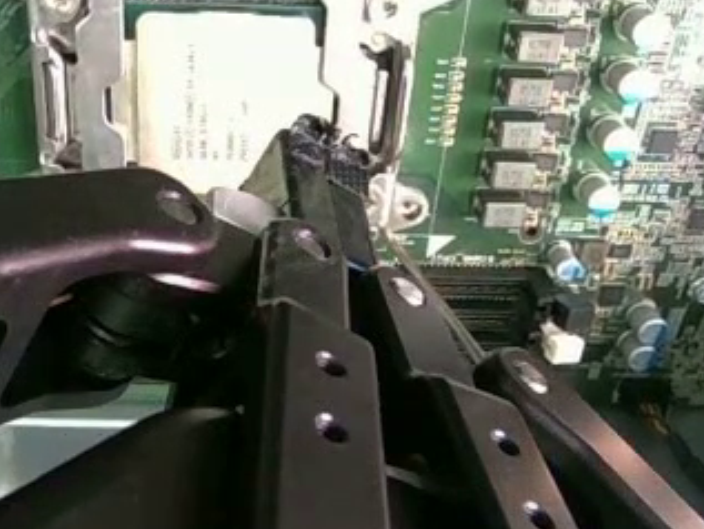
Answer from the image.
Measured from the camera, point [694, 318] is 25.0 centimeters away.
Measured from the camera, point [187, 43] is 18.2 centimeters away.
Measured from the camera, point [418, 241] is 22.5 centimeters away.
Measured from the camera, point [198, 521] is 7.6 centimeters away.
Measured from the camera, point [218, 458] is 8.5 centimeters away.
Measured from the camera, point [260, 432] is 8.1 centimeters away.
